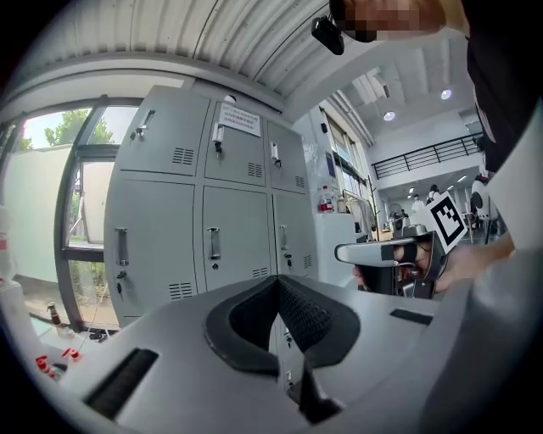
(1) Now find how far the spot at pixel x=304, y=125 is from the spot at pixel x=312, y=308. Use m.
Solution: 2.255 metres
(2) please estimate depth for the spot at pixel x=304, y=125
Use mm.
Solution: 1725 millimetres
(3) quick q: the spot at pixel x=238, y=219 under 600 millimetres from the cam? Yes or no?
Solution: yes
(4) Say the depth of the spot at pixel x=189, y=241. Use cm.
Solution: 36.2 centimetres
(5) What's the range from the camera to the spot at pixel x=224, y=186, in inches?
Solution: 18.0 inches
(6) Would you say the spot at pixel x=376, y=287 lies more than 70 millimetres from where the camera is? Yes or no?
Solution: yes
